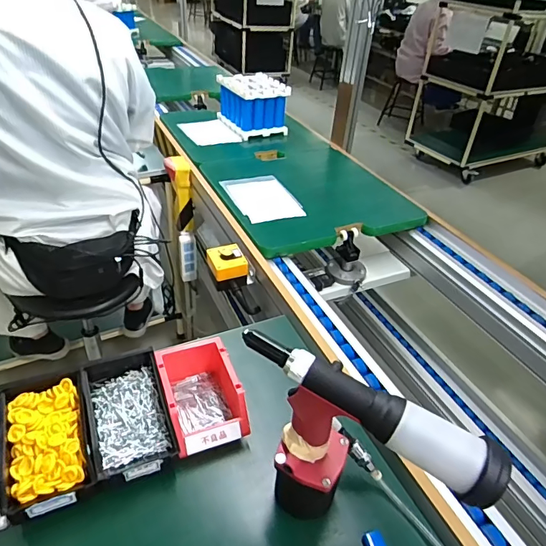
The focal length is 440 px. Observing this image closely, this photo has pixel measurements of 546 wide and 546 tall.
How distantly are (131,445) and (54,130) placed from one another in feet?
2.094

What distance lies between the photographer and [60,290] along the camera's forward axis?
1.023m

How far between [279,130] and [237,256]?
752mm

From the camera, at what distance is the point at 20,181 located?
89.2cm

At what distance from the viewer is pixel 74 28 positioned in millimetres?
825

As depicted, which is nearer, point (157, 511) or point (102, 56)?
point (157, 511)

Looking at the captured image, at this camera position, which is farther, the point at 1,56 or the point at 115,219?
the point at 115,219

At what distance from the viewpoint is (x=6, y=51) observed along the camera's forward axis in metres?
0.768

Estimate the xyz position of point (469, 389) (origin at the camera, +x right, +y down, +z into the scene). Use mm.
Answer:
(527, 312, 1169)

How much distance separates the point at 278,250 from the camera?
1.012 metres

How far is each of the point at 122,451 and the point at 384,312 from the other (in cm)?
99.1

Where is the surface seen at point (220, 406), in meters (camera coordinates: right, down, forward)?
(-0.082, 0.209, 0.682)

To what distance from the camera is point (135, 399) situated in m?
0.639

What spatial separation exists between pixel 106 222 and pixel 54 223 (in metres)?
0.115

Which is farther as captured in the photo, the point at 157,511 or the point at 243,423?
the point at 243,423

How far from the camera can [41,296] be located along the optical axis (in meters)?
1.058

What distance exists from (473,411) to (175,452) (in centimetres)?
88.5

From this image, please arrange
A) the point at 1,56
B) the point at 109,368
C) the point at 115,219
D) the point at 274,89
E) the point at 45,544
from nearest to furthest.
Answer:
1. the point at 45,544
2. the point at 109,368
3. the point at 1,56
4. the point at 115,219
5. the point at 274,89

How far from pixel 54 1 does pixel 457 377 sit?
49.96 inches

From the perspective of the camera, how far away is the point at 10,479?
1.760 feet

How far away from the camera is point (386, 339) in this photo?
133.4cm

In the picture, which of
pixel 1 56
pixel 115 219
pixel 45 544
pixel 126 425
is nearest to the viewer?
pixel 45 544

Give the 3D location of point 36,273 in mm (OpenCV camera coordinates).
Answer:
(-552, 1, 1015)
